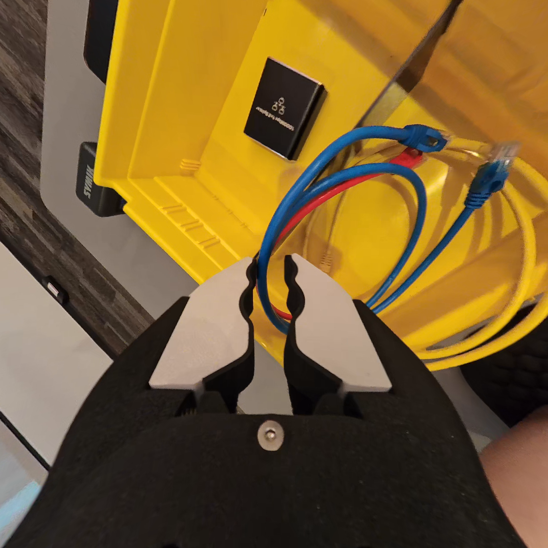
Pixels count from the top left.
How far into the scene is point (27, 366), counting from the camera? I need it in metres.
About 1.860 m.

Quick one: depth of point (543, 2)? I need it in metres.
About 0.079 m.

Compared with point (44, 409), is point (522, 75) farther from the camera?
No.

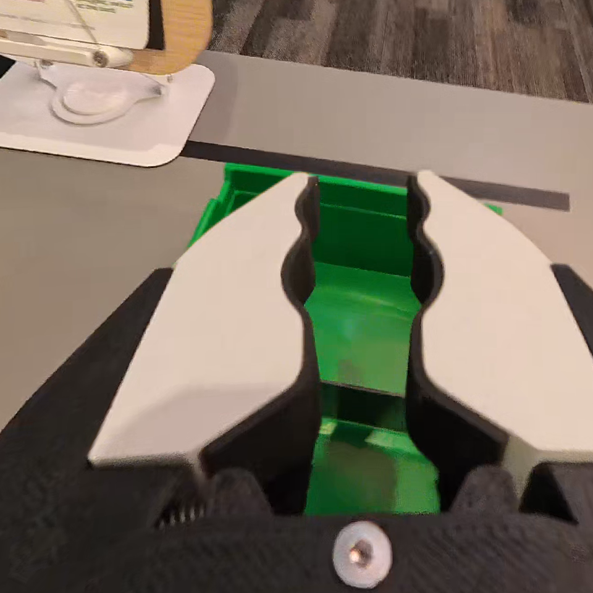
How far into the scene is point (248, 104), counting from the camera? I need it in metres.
About 0.555 m.

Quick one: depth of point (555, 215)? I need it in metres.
About 0.466 m.

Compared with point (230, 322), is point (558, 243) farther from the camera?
Yes.

